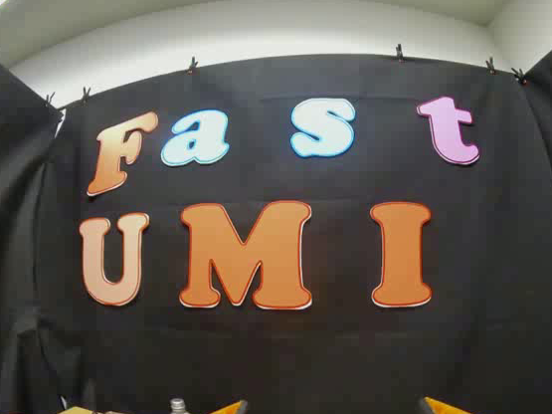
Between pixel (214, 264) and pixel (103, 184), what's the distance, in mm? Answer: The distance is about 554 mm.
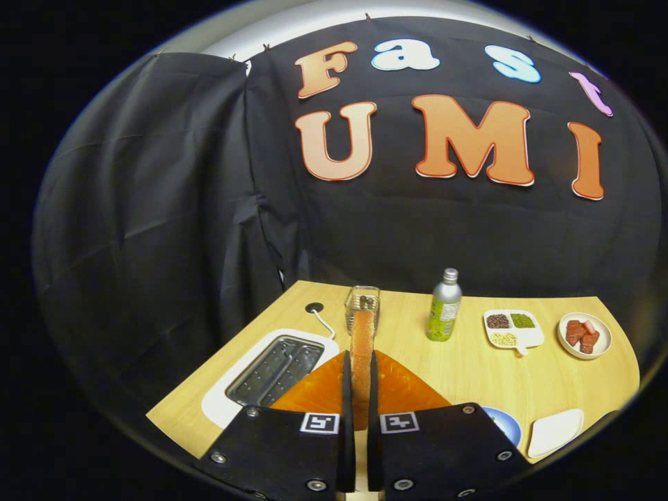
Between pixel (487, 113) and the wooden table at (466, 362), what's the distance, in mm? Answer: The distance is about 735 mm.
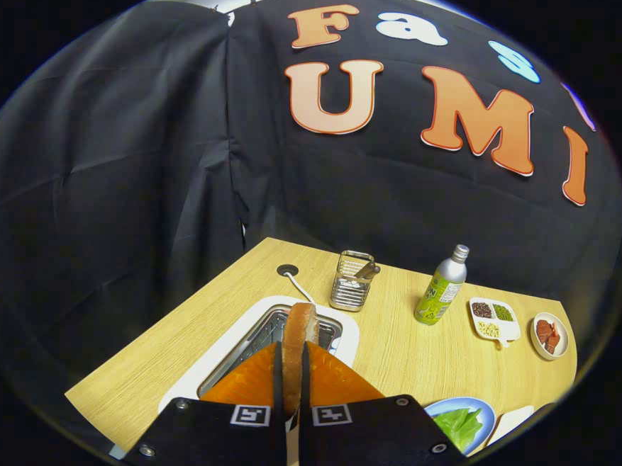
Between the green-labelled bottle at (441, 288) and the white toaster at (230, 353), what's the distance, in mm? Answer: The distance is about 372 mm.
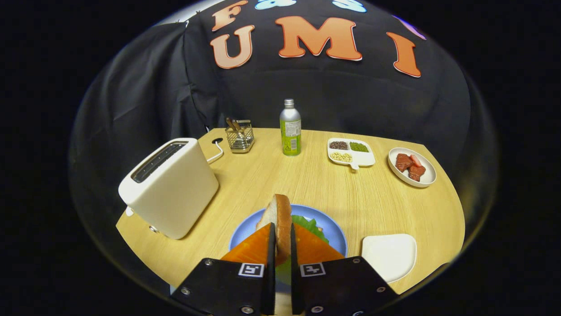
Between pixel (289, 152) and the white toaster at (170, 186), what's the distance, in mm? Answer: The distance is about 361 mm.
